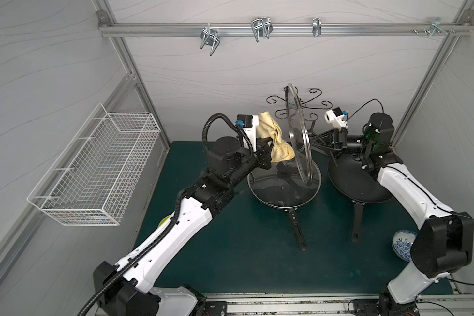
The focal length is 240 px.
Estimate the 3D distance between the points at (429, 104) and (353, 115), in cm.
52.0
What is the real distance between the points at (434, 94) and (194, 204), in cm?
103.5
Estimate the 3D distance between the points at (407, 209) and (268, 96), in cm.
63.8
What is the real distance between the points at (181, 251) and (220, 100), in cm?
74.8
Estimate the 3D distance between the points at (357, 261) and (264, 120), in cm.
61.8
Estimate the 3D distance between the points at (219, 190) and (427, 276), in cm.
46.9
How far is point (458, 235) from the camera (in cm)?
49.1
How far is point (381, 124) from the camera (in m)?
0.597
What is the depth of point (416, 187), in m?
0.542
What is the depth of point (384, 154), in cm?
64.9
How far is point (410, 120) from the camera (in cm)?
112.5
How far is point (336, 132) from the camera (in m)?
0.673
